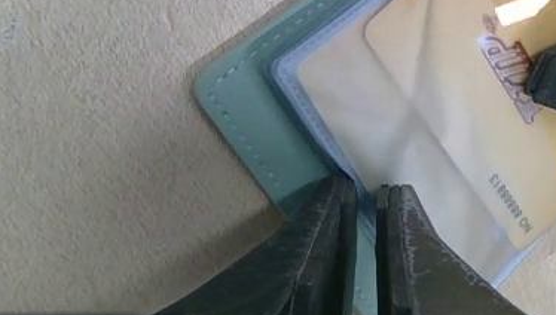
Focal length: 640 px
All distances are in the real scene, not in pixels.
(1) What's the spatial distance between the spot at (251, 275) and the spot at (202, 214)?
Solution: Roughly 5.7 cm
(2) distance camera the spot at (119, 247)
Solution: Roughly 14.2 cm
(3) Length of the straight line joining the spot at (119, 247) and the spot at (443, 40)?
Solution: Roughly 8.3 cm
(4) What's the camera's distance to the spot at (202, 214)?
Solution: Roughly 14.7 cm
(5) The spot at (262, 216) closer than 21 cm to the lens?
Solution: Yes
